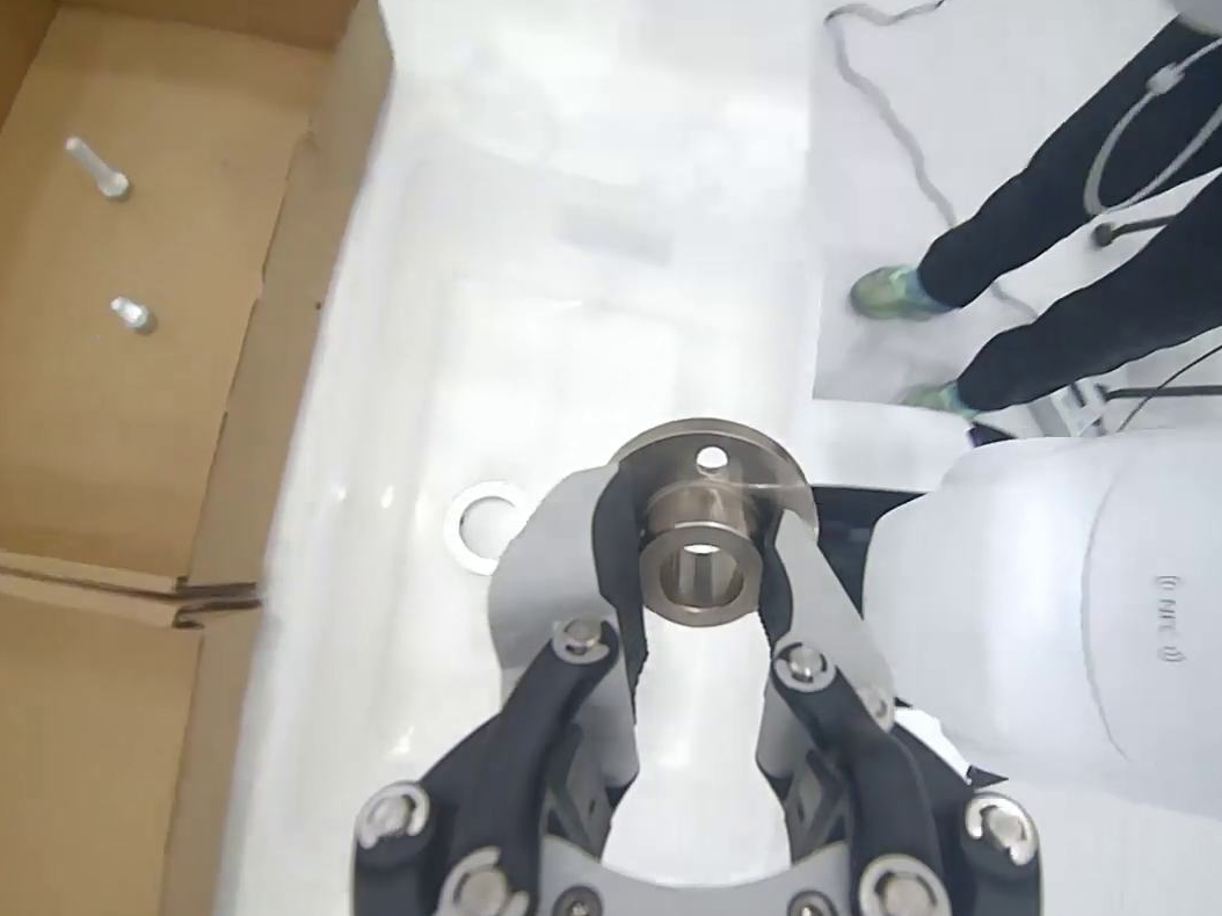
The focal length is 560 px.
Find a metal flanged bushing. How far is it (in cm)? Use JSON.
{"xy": [708, 484], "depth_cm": 12.4}
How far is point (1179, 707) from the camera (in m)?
0.23
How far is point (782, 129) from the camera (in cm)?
38.1
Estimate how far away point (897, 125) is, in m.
1.32
